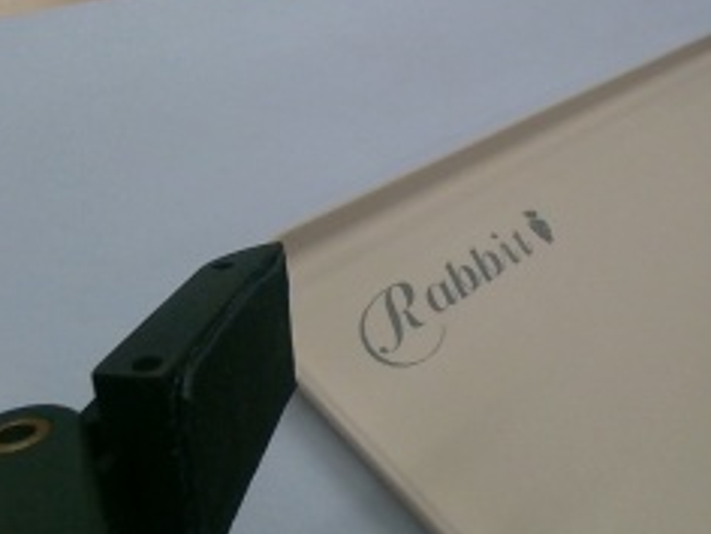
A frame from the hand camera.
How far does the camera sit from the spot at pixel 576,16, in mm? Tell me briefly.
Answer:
The camera sees the spot at pixel 576,16 at a depth of 428 mm.
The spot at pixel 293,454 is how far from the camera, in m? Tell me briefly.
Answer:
The spot at pixel 293,454 appears at a camera distance of 0.202 m.
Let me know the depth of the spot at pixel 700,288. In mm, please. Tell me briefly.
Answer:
The camera sees the spot at pixel 700,288 at a depth of 246 mm.
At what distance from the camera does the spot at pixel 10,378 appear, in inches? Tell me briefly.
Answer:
From the viewpoint of this photo, the spot at pixel 10,378 is 8.9 in away.
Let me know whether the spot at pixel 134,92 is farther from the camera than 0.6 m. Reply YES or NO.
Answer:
NO.
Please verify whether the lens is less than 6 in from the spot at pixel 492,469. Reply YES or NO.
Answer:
NO.
